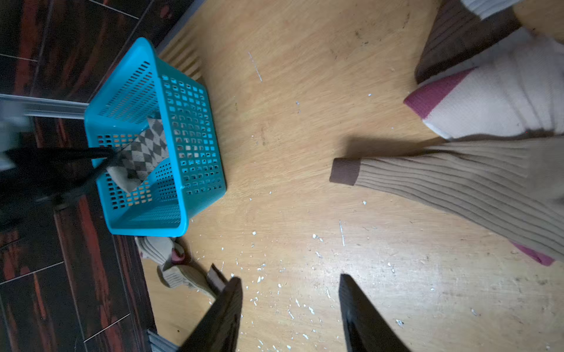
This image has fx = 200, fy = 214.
Input: how far do I still have to push forward to be even with the basket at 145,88
Don't use digits.
Output: Thirty-three centimetres.
Input: how far are the fingertips from the brown cuff at 345,169? Don't use digits.
Output: Fourteen centimetres.
Input: If the gripper were to line up with the basket, would it shift left or right?
Output: Left.
Input: Up or down, going by the wrist camera, to point the end effector at the basket?
Output: Up.
